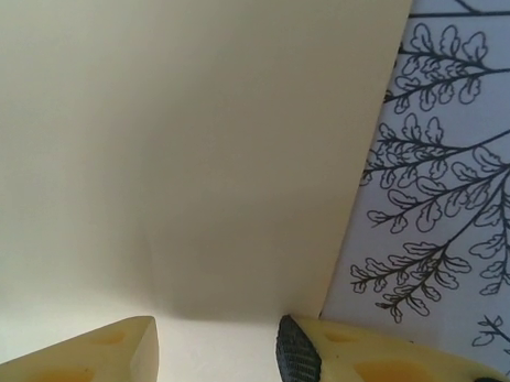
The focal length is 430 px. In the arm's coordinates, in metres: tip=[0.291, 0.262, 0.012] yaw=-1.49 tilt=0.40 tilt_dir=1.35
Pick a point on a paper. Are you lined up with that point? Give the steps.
Paper: at (174, 104)
Going straight down, the gripper lands at: (231, 325)
Error right in the image ≈ -0.011 m
Error up in the image ≈ 0.049 m
Image right, in the arm's axes = (cos(yaw), sin(yaw)) = (cos(-1.49), sin(-1.49)) = (0.081, -0.997)
Image up, in the arm's axes = (-sin(yaw), cos(yaw)) = (0.997, 0.081)
Move = error right * image right + error up * image up = -0.011 * (0.081, -0.997) + 0.049 * (0.997, 0.081) = (0.048, 0.015) m
Goal = tip + move = (0.291, 0.262) + (0.048, 0.015) = (0.339, 0.277) m
Length of the move = sqrt(0.048^2 + 0.015^2) = 0.050 m
Lined up (within 0.02 m)? 0.050 >= 0.02, so no
